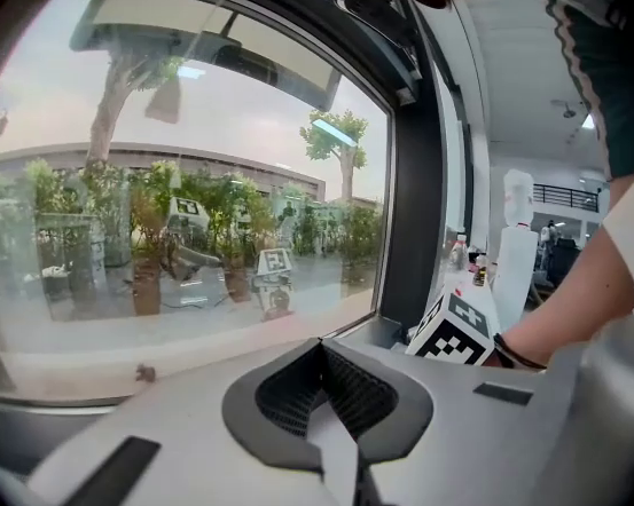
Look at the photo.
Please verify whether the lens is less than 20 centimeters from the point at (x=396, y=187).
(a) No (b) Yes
(a) No
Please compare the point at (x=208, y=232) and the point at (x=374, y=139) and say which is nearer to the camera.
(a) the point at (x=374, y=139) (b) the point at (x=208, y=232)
(b) the point at (x=208, y=232)
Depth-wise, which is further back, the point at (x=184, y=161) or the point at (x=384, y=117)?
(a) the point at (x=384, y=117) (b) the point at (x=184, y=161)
(a) the point at (x=384, y=117)
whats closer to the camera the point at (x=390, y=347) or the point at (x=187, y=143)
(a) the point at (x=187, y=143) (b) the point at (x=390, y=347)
(a) the point at (x=187, y=143)
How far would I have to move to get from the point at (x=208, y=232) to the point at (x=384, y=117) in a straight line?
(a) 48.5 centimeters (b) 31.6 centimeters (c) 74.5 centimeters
(a) 48.5 centimeters
